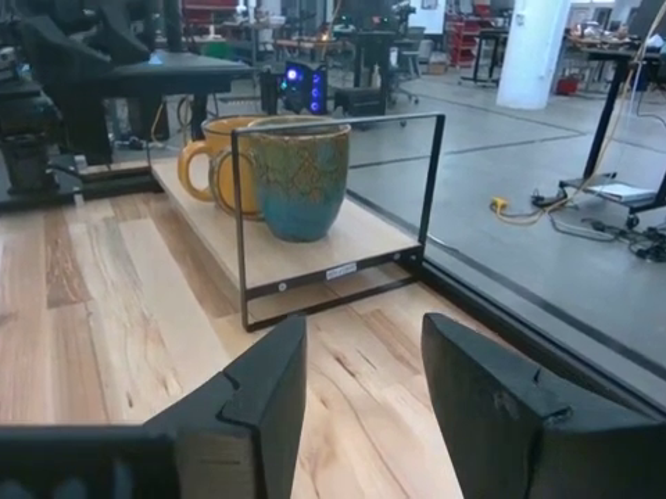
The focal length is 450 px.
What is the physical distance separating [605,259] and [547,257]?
0.322m

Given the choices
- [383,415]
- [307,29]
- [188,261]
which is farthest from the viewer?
[307,29]

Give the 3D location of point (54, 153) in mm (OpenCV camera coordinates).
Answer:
(-405, -140, 641)

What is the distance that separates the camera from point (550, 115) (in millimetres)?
5469

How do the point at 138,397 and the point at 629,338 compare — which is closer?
the point at 138,397

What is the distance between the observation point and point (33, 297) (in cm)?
44.2

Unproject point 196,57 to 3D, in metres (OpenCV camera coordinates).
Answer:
(-0.387, -0.543, 1.261)

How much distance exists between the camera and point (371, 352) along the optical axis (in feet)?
1.289

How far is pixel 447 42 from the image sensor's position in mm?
5876

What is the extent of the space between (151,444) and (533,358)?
1.364 feet

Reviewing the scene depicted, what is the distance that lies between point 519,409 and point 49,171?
0.734 m

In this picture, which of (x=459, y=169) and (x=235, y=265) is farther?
(x=459, y=169)

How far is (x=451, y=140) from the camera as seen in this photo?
4728 mm

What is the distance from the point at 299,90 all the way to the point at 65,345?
189.91 inches

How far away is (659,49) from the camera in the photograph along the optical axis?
2.573 m

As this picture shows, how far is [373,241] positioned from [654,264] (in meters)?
2.662

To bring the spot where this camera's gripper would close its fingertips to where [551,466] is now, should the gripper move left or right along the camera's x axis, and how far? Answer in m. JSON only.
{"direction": "right", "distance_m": 0.020}

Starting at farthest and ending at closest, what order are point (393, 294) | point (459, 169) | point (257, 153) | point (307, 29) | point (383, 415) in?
point (307, 29), point (459, 169), point (393, 294), point (257, 153), point (383, 415)

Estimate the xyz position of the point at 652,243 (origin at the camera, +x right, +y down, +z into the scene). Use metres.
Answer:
(1.891, -0.036, 2.690)

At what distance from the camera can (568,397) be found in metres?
0.065

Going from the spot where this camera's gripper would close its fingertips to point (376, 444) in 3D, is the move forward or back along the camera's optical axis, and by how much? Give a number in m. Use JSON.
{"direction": "forward", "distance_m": 0.197}

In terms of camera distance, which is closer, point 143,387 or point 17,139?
point 143,387

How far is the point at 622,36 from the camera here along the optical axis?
3.003m

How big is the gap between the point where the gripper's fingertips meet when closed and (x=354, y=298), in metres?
0.357

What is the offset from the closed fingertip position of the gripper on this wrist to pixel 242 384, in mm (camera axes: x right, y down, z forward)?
(-22, 2, -40)

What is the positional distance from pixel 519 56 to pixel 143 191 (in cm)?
567.4

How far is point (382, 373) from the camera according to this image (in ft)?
1.215
